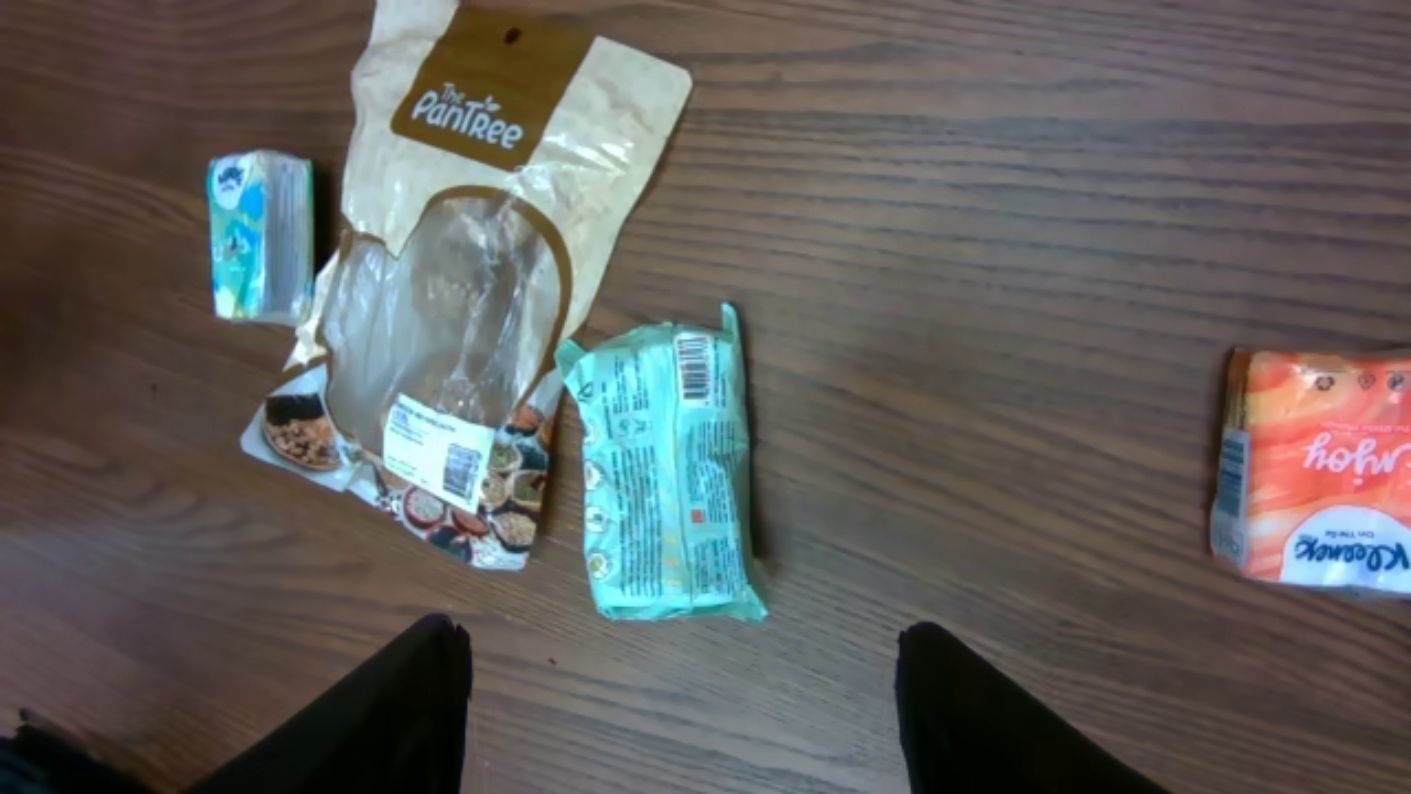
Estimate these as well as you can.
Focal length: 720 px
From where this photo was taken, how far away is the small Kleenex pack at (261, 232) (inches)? Roughly 12.2 inches.
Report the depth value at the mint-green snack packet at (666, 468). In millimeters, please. Roughly 289 millimeters.
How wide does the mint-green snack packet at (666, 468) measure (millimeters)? Roughly 67 millimeters.
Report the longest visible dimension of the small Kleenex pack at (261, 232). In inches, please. Roughly 3.0 inches.
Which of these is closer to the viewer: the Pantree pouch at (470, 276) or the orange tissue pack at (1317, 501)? The orange tissue pack.
